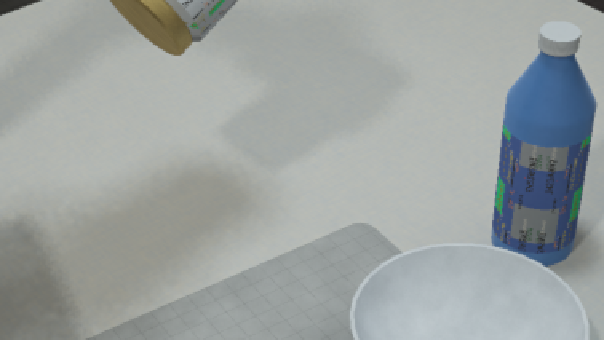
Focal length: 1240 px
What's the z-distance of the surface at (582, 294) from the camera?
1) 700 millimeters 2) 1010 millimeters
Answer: 2
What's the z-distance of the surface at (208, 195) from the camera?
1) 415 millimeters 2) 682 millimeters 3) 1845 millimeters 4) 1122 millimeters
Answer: 4
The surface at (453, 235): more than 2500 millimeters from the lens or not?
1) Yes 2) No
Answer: 2
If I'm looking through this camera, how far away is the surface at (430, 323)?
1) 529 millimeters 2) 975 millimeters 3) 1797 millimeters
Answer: 2
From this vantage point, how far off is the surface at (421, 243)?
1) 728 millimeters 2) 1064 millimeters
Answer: 2
